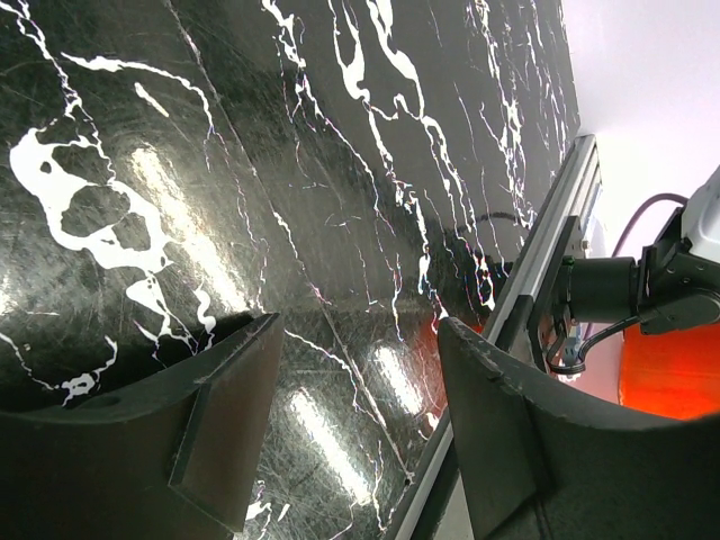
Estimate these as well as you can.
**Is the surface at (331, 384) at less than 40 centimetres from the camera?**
Yes.

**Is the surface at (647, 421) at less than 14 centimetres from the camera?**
Yes.

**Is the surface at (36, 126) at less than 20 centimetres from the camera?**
Yes.

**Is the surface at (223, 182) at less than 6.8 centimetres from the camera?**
No.

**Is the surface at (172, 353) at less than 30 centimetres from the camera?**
Yes.

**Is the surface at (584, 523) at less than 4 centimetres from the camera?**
No.

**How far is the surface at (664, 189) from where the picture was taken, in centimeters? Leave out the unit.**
63.1

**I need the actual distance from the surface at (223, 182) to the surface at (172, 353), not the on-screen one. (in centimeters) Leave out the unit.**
5.5

